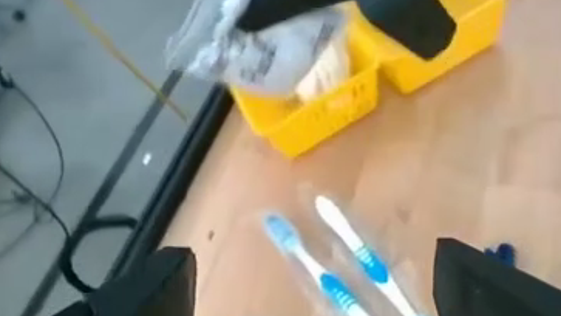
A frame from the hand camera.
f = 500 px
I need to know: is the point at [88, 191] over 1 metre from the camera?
yes

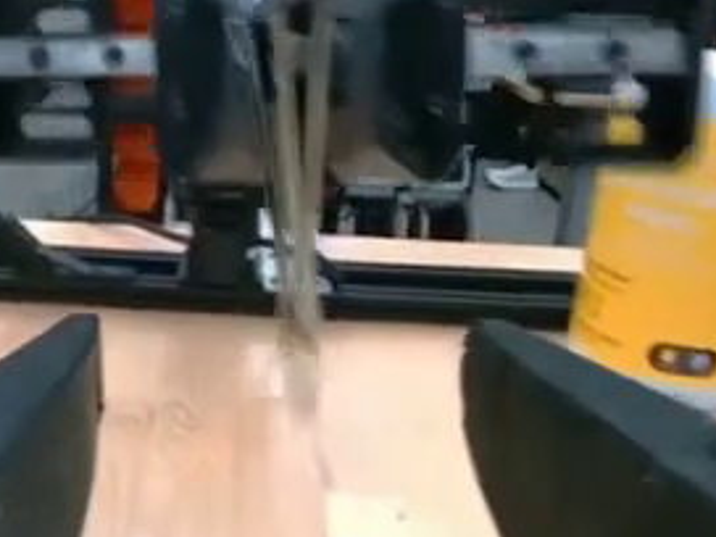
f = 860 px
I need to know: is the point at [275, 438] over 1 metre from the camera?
no

